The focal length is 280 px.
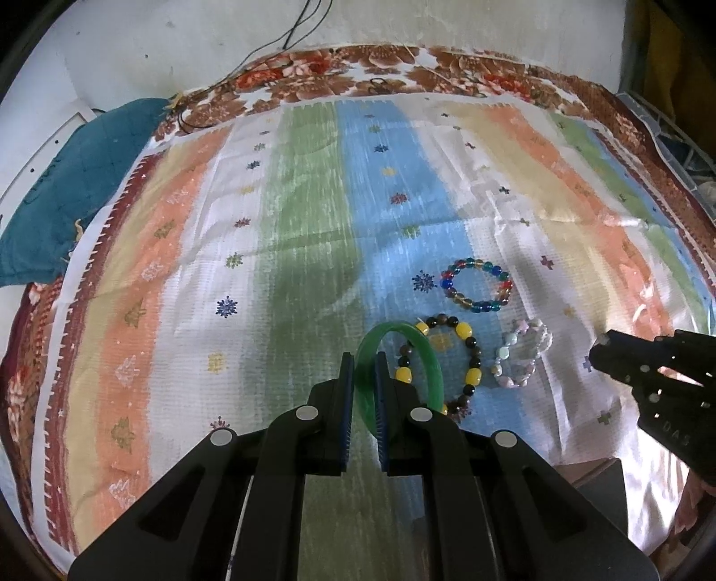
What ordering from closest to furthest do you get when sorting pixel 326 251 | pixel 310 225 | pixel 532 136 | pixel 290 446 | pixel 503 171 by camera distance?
1. pixel 290 446
2. pixel 326 251
3. pixel 310 225
4. pixel 503 171
5. pixel 532 136

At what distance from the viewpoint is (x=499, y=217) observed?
0.914 feet

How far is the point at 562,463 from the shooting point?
0.152m

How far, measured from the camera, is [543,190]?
30.7 centimetres

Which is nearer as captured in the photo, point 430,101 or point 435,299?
point 435,299

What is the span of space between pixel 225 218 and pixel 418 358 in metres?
0.277

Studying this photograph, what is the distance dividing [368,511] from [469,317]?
17.6 cm

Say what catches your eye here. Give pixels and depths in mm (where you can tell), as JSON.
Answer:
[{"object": "striped cloth", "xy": [309, 215], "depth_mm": 299}, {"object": "green bangle", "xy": [432, 362]}, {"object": "teal cushion", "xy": [67, 188]}]

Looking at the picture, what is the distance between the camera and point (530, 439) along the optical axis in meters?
0.169

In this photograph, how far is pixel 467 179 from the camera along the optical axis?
317 millimetres

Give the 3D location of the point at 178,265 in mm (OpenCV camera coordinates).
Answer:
(-216, -35, 270)

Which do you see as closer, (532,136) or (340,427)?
(340,427)

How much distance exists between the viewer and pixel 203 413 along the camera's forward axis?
18.7 centimetres

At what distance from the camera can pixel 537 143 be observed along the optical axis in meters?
0.393

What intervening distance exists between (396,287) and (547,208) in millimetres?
239

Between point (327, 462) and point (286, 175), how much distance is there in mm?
358

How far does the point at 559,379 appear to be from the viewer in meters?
0.188

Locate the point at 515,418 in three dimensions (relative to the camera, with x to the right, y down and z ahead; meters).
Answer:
(0.122, 0.098, 0.179)
